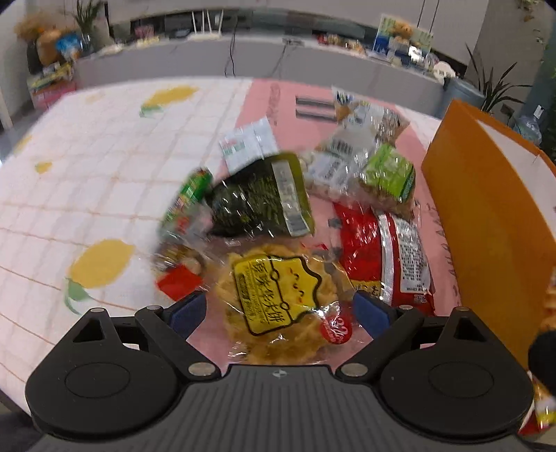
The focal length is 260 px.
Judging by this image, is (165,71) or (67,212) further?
(165,71)

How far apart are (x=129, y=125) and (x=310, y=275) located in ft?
1.080

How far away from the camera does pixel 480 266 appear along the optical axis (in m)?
0.176

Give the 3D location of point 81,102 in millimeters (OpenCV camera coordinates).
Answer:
(-413, -270, 367)

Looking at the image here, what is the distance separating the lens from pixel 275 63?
1.159 metres

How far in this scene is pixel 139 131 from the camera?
0.971 feet

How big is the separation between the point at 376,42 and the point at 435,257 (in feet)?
5.122

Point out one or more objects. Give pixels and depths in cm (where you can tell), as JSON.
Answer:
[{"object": "dark green seaweed pack", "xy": [261, 198], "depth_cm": 20.7}, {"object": "red bag", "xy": [382, 250], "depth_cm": 19.2}, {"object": "pink mat", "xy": [271, 104], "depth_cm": 35.7}, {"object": "clear-wrapped waffle cake", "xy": [278, 306]}]

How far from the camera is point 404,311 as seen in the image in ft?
0.311

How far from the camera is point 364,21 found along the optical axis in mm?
1092

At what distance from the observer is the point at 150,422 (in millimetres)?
40

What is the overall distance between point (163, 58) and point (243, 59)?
466 mm

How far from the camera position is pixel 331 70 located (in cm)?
117.0

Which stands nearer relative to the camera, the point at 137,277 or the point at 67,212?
the point at 137,277

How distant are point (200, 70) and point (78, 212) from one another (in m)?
1.327

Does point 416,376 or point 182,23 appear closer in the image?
point 416,376

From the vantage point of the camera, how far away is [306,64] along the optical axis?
1156 millimetres

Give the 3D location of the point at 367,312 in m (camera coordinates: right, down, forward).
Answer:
(0.042, 0.039, 0.117)
